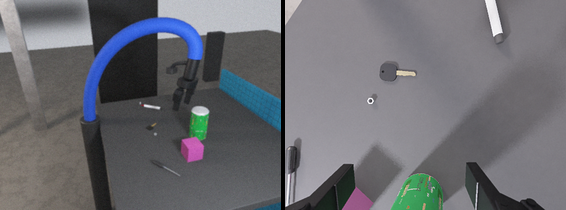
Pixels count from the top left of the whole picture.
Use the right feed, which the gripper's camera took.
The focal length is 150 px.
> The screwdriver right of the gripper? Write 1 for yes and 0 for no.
0
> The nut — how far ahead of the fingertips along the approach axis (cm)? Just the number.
13
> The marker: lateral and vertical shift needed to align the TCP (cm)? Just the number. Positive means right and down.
[11, -16]
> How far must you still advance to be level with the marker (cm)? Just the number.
10
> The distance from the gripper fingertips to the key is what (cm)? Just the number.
16
